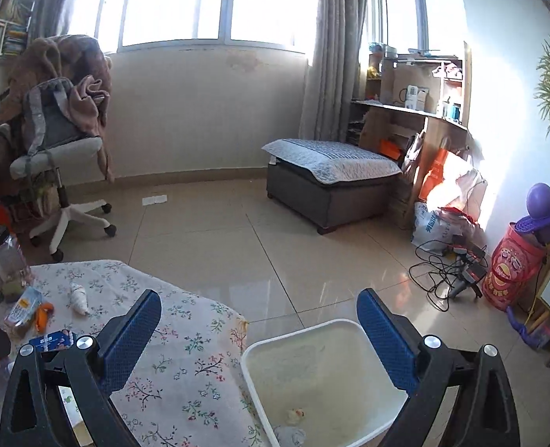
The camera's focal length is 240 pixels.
Please tell me the depth of point x=431, y=78 as seen from the camera. [feet]
Approximately 4.0 feet.
Can you tell how far point x=226, y=382 is from the camera (feet)?
It's roughly 0.9 feet from the lens.
Which sits further from the lens, point x=393, y=197 or point x=191, y=227?
Point x=393, y=197 is further away.
What's the z-distance of point x=309, y=40 from the camera (feet)?
Depth: 4.3 feet.
Check: point x=455, y=244 nearer than 5.9 feet to camera?
yes
Estimate the camera's range to point x=198, y=124. [feet]
Approximately 5.2 feet.
What's the 3D distance point x=191, y=227 to point x=226, y=382 (feet)?
3.2 feet or so.
